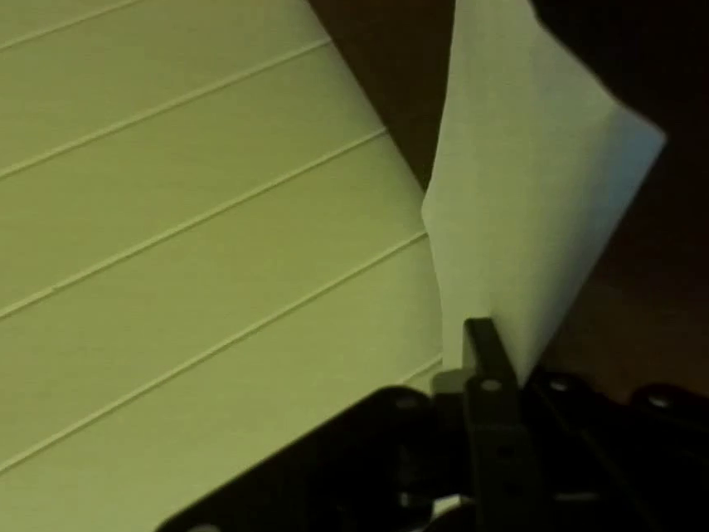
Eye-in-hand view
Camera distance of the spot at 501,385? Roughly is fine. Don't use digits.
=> Thirteen centimetres.
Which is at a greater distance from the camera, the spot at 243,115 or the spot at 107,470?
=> The spot at 243,115.
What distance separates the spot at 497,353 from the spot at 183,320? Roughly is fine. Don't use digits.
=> Twenty-six centimetres.
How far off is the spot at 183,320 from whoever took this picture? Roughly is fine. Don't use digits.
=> Thirty-seven centimetres.
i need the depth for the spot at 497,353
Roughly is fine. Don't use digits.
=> Fourteen centimetres.
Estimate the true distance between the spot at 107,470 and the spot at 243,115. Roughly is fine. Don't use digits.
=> Twenty-three centimetres.
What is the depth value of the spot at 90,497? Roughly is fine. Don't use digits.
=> Thirty-three centimetres.
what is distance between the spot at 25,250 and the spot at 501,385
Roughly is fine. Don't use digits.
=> Thirty-three centimetres.
